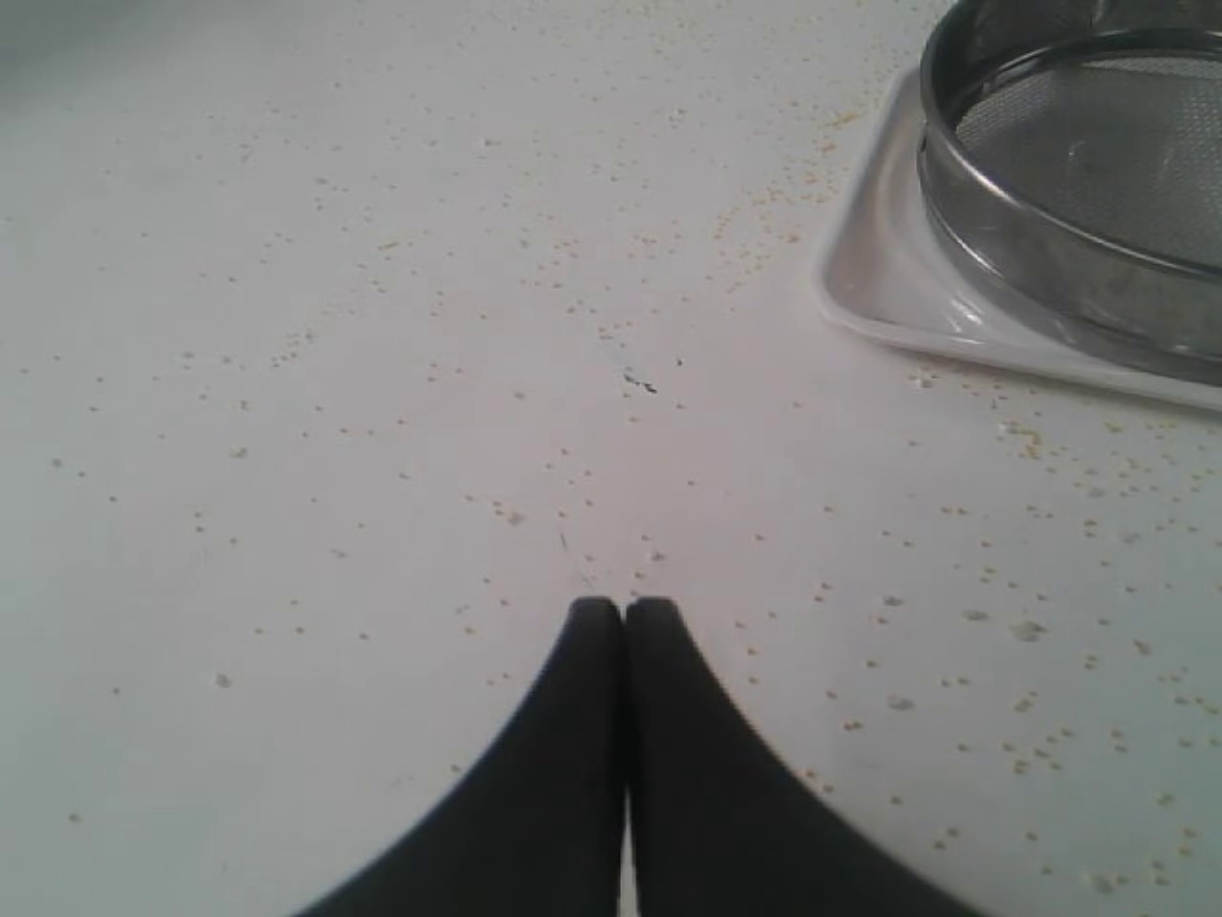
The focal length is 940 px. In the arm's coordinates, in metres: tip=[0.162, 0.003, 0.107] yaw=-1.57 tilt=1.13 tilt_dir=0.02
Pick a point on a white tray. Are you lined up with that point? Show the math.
White tray: pixel (888, 285)
Where the gripper would land, going straight down: below the picture
Error right in the picture ~ 0.096 m
Error up in the picture ~ 0.213 m
Picture right, in the arm's axes = (cos(yaw), sin(yaw)) = (cos(-1.57), sin(-1.57)) = (0.001, -1.000)
Picture up, in the arm's axes = (-sin(yaw), cos(yaw)) = (1.000, 0.001)
Move = error right * picture right + error up * picture up = 0.096 * (0.001, -1.000) + 0.213 * (1.000, 0.001) = (0.213, -0.096) m
Goal = tip + move = (0.162, 0.003) + (0.213, -0.096) = (0.375, -0.093) m
Length of the move = sqrt(0.213**2 + (-0.096)**2) = 0.234 m
Lined up (within 0.02 m)? 0.234 >= 0.02, so no
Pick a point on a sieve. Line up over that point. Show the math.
Sieve: pixel (1072, 163)
Where the gripper would land, going straight down: below the picture
Error right in the picture ~ 0.172 m
Error up in the picture ~ 0.262 m
Picture right, in the arm's axes = (cos(yaw), sin(yaw)) = (cos(-1.57), sin(-1.57)) = (0.001, -1.000)
Picture up, in the arm's axes = (-sin(yaw), cos(yaw)) = (1.000, 0.001)
Move = error right * picture right + error up * picture up = 0.172 * (0.001, -1.000) + 0.262 * (1.000, 0.001) = (0.262, -0.172) m
Goal = tip + move = (0.162, 0.003) + (0.262, -0.172) = (0.424, -0.169) m
Length of the move = sqrt(0.262**2 + (-0.172)**2) = 0.313 m
Lined up to begin with (within 0.02 m)? 0.313 >= 0.02, so no
